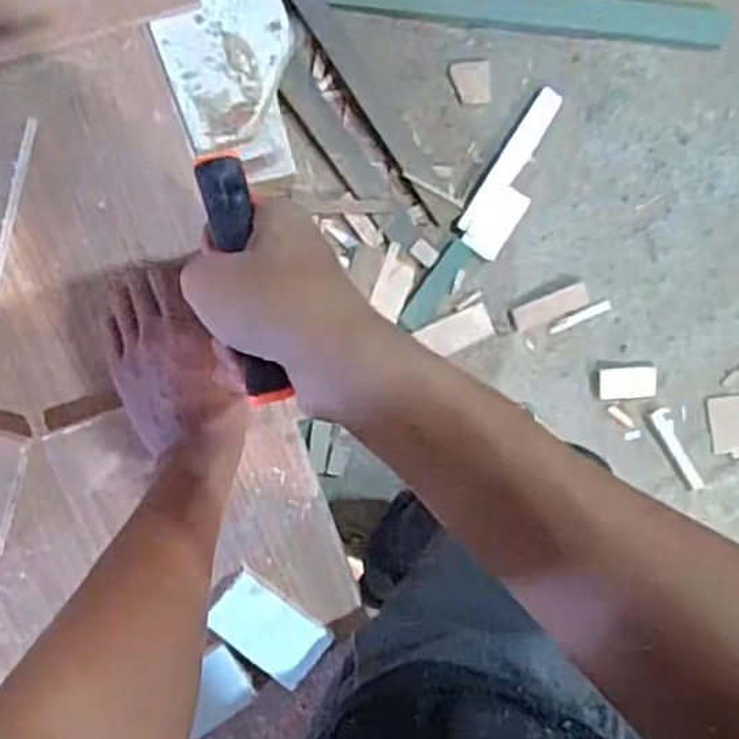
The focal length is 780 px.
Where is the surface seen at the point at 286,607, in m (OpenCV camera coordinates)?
(-0.057, 0.163, 0.535)

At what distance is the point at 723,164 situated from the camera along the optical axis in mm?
1265

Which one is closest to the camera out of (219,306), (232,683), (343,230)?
(219,306)

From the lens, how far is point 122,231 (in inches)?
21.20

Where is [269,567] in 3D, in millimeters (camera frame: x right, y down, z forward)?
(-70, 140, 552)

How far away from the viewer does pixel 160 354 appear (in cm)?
48.7

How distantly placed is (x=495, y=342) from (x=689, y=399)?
1.141 ft

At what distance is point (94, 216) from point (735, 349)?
110.6cm

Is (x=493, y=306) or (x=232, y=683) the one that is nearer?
(x=232, y=683)

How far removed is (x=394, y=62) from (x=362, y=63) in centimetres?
5.1

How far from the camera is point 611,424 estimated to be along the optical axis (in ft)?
4.314

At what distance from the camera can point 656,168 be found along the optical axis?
1.265 m

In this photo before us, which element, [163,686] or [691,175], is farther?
[691,175]

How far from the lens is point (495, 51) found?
1242mm

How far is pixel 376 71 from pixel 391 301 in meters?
0.362

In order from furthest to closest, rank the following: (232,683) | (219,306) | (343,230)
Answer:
1. (343,230)
2. (232,683)
3. (219,306)

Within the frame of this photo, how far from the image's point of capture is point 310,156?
4.021ft

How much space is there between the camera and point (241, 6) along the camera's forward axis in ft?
1.723

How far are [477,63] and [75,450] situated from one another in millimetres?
969

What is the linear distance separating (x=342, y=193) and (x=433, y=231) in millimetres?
157

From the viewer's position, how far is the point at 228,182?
35.3cm

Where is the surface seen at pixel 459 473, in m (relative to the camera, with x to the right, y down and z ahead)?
(0.033, 0.038, 0.281)

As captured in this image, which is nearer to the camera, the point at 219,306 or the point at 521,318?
the point at 219,306
